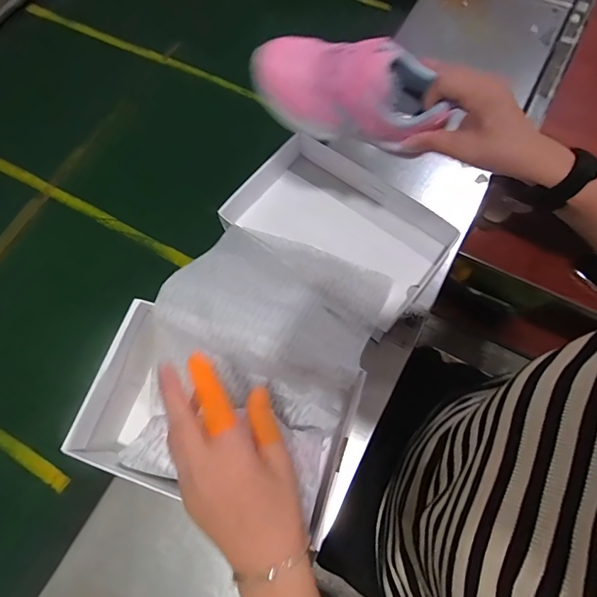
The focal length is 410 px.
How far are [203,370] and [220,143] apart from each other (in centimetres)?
57.6

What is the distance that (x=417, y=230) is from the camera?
2.060ft

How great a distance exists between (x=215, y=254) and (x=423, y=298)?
0.30 m

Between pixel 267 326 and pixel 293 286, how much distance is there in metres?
0.07

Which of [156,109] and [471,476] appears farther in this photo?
[156,109]

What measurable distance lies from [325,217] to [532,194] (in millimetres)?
313

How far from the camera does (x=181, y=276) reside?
495 mm

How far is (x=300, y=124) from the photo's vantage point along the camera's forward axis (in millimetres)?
489

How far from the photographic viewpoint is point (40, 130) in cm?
73.7

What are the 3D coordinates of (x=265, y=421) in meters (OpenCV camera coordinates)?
(-0.026, 0.097, 0.322)

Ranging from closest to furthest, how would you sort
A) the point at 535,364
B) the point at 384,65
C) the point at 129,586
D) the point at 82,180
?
the point at 535,364 < the point at 384,65 < the point at 129,586 < the point at 82,180

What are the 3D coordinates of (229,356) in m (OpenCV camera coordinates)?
(-0.082, 0.070, 0.489)

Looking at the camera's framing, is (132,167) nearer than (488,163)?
No

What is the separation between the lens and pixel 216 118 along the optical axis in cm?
74.7

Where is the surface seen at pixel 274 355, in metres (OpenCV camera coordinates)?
(-0.028, 0.065, 0.467)

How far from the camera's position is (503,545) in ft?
0.86

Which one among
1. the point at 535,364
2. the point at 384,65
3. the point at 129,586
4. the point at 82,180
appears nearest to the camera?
the point at 535,364

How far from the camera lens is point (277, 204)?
65.6cm

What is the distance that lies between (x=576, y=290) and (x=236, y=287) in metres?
0.80

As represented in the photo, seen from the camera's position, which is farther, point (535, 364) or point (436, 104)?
point (436, 104)

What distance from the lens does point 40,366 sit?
0.73 m

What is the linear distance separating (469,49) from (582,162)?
588 mm

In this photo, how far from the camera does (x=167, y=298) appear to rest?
1.582 feet
